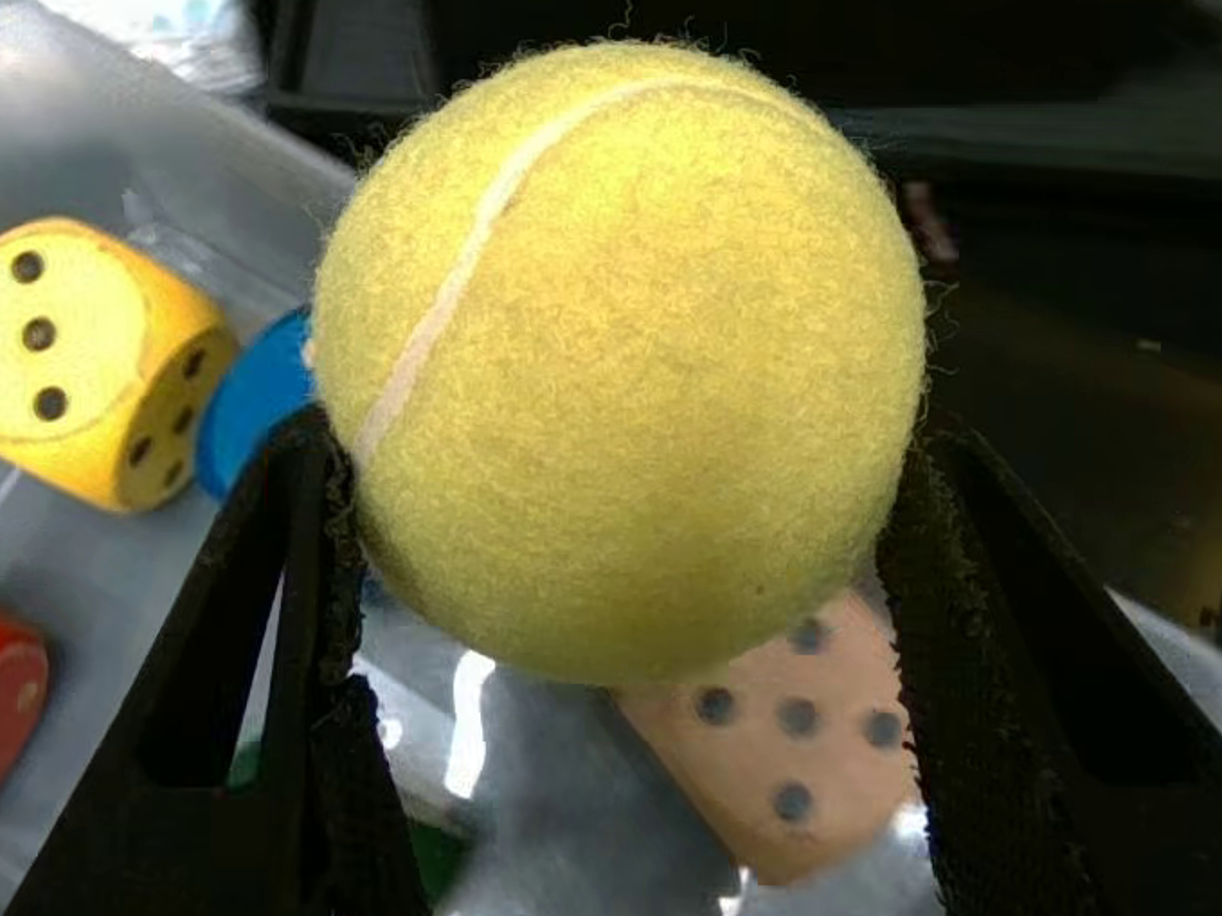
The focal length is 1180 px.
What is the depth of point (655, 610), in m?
0.098
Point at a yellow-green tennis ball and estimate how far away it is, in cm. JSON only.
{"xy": [616, 362], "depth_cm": 9.0}
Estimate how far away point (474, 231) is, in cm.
9.2
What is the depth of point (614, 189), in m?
0.091
